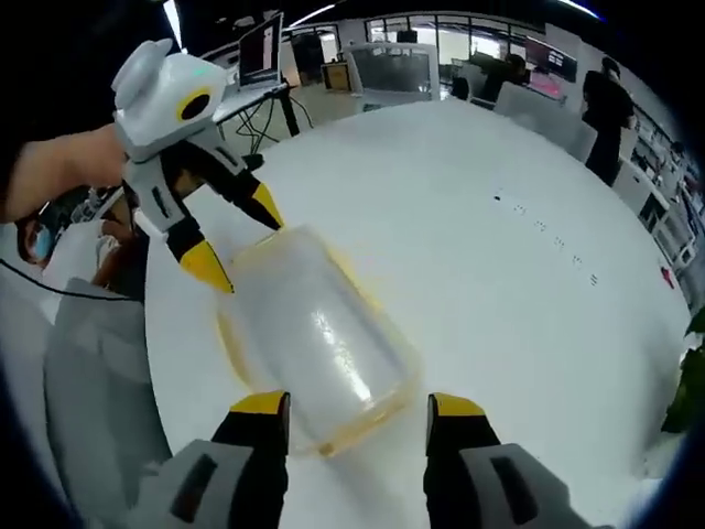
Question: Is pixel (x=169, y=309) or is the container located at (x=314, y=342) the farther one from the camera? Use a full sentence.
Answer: For pixel (x=169, y=309) versus the container located at (x=314, y=342), the deeper object is pixel (x=169, y=309).

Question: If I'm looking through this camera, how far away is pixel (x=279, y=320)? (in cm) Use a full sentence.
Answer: Pixel (x=279, y=320) lies at roughly 24.3 cm from the camera.

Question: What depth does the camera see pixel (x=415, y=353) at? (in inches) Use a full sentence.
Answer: Along the camera's viewing axis, pixel (x=415, y=353) is 8.2 in out.

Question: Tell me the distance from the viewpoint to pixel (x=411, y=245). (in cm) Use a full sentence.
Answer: The estimated depth of pixel (x=411, y=245) from the camera is 27.5 cm.

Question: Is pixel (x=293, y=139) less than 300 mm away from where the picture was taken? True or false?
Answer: False

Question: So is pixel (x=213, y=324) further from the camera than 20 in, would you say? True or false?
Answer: False

